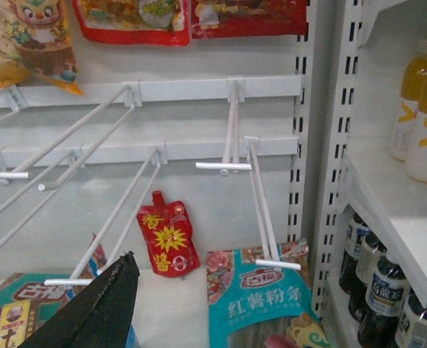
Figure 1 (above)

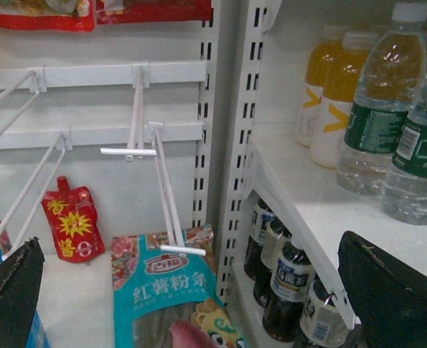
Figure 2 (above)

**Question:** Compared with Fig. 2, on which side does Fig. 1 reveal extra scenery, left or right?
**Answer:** left

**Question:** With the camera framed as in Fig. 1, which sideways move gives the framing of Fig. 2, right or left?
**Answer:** right

